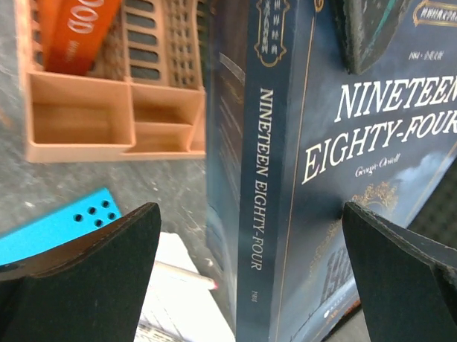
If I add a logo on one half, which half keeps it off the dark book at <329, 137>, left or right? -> left
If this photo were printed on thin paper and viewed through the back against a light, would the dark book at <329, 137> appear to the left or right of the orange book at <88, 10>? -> left
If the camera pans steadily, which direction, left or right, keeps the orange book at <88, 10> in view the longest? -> left
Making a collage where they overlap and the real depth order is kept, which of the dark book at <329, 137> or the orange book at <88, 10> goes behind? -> the orange book
